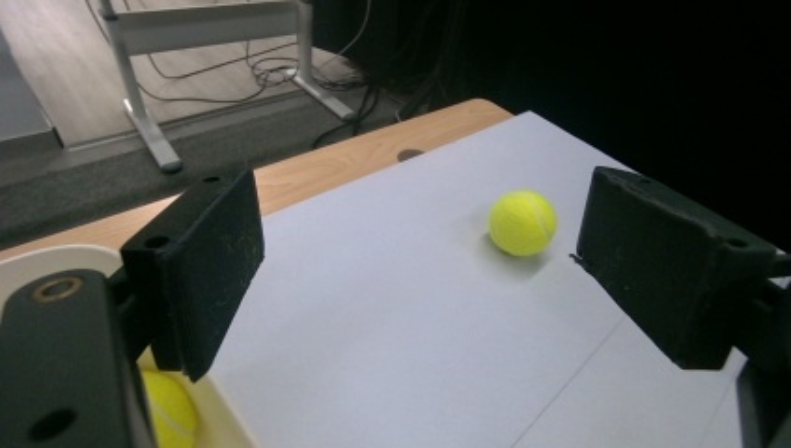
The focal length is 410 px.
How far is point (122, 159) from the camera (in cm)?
147.2
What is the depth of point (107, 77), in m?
1.878
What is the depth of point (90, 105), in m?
1.692
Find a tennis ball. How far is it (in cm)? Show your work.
Position in the image: (523, 219)
Edge pixels: (489, 224), (556, 224)
Size in the image = 556 - 489 = 67 px
Actual size ~ 6.4 cm
Depth = focal length * actual size / size in the image = 410 * 6.4 / 67 = 39.2 cm
